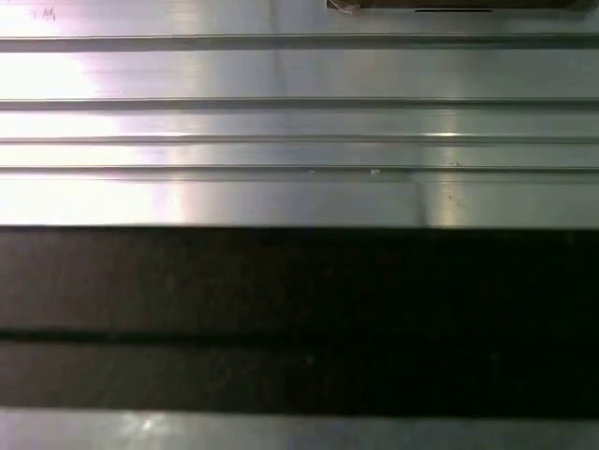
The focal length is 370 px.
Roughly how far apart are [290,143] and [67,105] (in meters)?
0.13

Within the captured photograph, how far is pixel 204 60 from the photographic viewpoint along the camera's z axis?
21.1 centimetres

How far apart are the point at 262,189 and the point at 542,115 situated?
0.536 feet

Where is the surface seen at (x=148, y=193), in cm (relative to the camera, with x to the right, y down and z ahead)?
(-9.1, -2.1, 22.2)

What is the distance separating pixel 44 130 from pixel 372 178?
19.2 cm

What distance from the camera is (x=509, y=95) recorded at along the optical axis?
0.21 m

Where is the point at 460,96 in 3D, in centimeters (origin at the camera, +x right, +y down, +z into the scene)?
(9.0, -7.4, 20.7)

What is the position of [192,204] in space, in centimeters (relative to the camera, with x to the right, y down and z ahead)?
(-6.4, -1.4, 22.2)

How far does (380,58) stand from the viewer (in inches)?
8.25

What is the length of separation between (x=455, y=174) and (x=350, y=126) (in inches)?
2.67

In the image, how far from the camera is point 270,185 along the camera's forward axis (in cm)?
22.0

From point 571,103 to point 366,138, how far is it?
0.12 m

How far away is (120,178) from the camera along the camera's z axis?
0.22 metres

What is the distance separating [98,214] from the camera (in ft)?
0.73

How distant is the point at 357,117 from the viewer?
211mm

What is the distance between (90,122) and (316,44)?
138mm

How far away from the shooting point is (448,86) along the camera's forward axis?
0.681ft

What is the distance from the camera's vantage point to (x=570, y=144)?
20.7 cm
